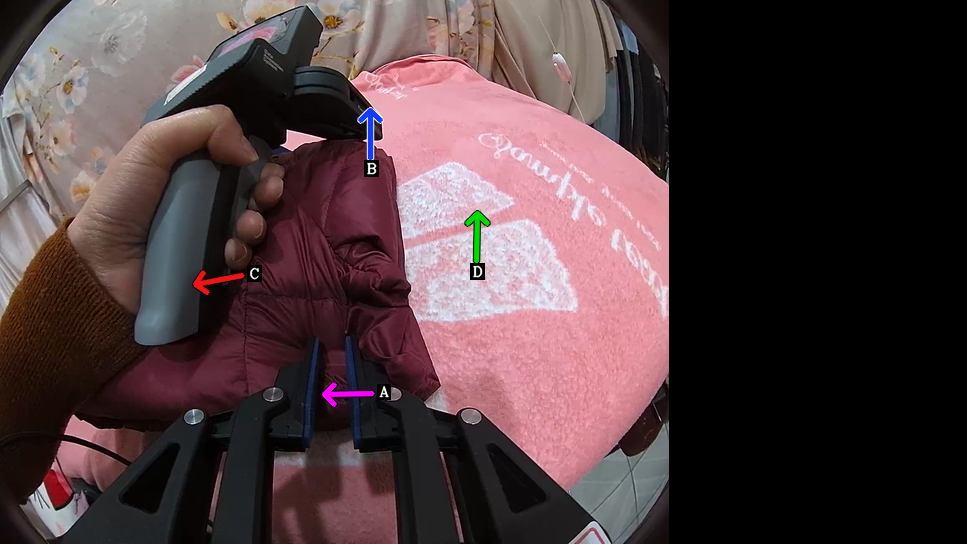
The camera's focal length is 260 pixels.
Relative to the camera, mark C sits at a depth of 9.8 cm.
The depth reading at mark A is 10.5 cm.
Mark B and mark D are 10.3 cm apart.
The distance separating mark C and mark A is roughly 7.2 cm.
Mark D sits 16.1 cm from the camera.
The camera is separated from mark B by 14.6 cm.
